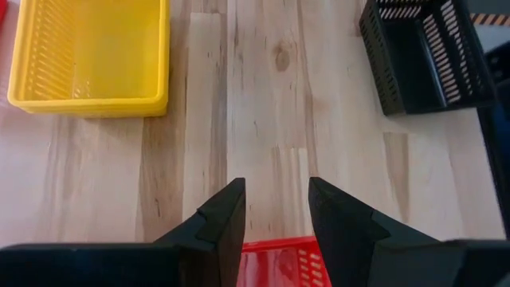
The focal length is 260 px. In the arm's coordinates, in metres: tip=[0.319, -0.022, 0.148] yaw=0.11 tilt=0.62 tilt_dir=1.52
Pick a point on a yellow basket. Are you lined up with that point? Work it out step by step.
Yellow basket: at (89, 72)
Spot straight below the gripper: (249, 204)
Gap right in the picture ≈ -0.174 m
Gap up in the picture ≈ 0.138 m
Picture right, in the arm's axes = (cos(yaw), sin(yaw)) = (cos(0.11), sin(0.11)) = (0.994, 0.110)
Picture up, in the arm's axes = (-sin(yaw), cos(yaw)) = (-0.110, 0.994)
Move = gap right × picture right + gap up × picture up = -0.174 × (0.994, 0.110) + 0.138 × (-0.110, 0.994) = (-0.188, 0.118) m
Goal = tip + move = (0.319, -0.022) + (-0.188, 0.118) = (0.131, 0.096) m
Length of the move = √((-0.188)² + 0.118²) = 0.222 m
Lined up (within 0.02 m)? 0.222 ≥ 0.02, so no
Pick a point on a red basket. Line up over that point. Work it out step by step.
Red basket: at (282, 263)
Spot straight below the gripper: (249, 204)
Gap right in the picture ≈ 0.034 m
Gap up in the picture ≈ -0.057 m
Picture right, in the arm's axes = (cos(yaw), sin(yaw)) = (cos(0.11), sin(0.11)) = (0.994, 0.110)
Picture up, in the arm's axes = (-sin(yaw), cos(yaw)) = (-0.110, 0.994)
Move = gap right × picture right + gap up × picture up = 0.034 × (0.994, 0.110) + (-0.057) × (-0.110, 0.994) = (0.040, -0.053) m
Goal = tip + move = (0.319, -0.022) + (0.040, -0.053) = (0.359, -0.075) m
Length of the move = √(0.040² + (-0.053)²) = 0.066 m
Lined up already (within 0.02 m)? 0.066 ≥ 0.02, so no
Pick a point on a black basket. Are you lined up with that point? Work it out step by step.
Black basket: at (433, 78)
Spot straight below the gripper: (249, 204)
Gap right in the picture ≈ 0.234 m
Gap up in the picture ≈ 0.158 m
Picture right, in the arm's axes = (cos(yaw), sin(yaw)) = (cos(0.11), sin(0.11)) = (0.994, 0.110)
Picture up, in the arm's axes = (-sin(yaw), cos(yaw)) = (-0.110, 0.994)
Move = gap right × picture right + gap up × picture up = 0.234 × (0.994, 0.110) + 0.158 × (-0.110, 0.994) = (0.215, 0.183) m
Goal = tip + move = (0.319, -0.022) + (0.215, 0.183) = (0.534, 0.161) m
Length of the move = √(0.215² + 0.183²) = 0.282 m
Lined up (within 0.02 m)? 0.282 ≥ 0.02, so no
